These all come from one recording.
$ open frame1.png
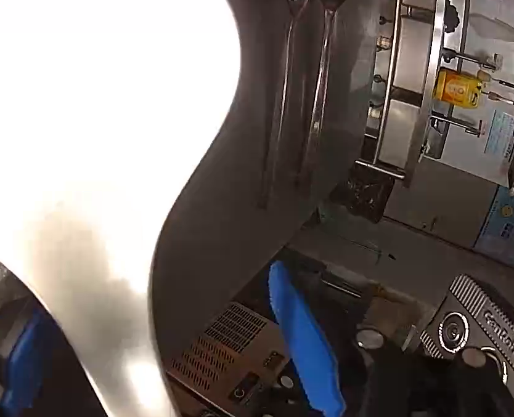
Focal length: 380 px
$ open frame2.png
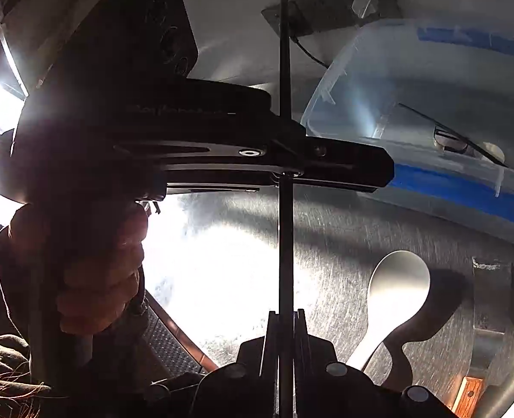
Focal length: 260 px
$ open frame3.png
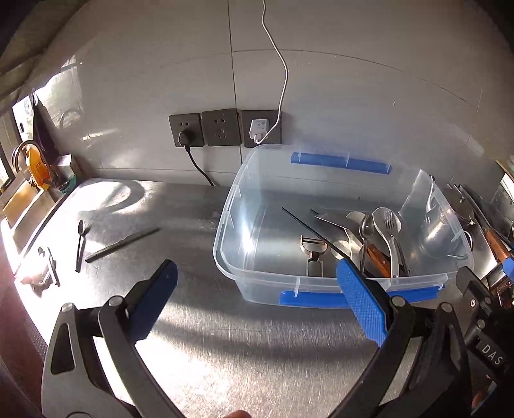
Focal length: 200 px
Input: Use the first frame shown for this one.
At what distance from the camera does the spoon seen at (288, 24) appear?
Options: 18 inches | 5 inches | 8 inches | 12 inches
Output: 8 inches
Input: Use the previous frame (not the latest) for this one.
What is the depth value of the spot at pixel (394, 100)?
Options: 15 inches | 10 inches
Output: 15 inches
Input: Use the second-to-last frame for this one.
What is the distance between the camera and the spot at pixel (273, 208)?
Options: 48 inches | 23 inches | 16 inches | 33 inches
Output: 16 inches
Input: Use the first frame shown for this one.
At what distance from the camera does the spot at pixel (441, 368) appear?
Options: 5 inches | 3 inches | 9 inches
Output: 3 inches
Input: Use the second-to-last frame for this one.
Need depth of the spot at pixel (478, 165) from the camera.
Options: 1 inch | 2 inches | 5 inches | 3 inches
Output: 5 inches
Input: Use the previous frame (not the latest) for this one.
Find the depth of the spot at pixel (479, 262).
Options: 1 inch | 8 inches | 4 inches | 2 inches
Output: 8 inches
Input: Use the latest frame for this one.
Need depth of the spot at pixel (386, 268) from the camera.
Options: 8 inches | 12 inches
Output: 12 inches
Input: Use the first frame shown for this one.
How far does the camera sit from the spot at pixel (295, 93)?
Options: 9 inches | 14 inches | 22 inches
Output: 9 inches
